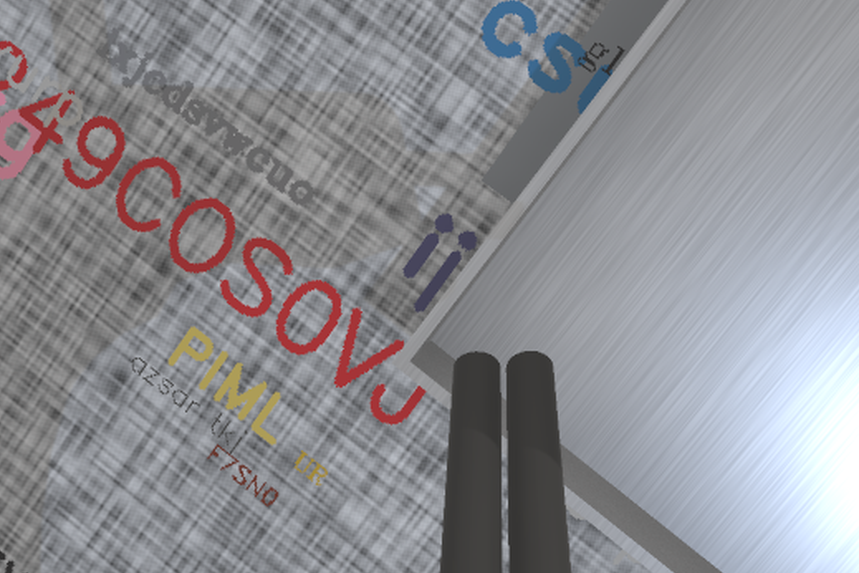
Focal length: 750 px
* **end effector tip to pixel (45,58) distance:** 21.7 cm
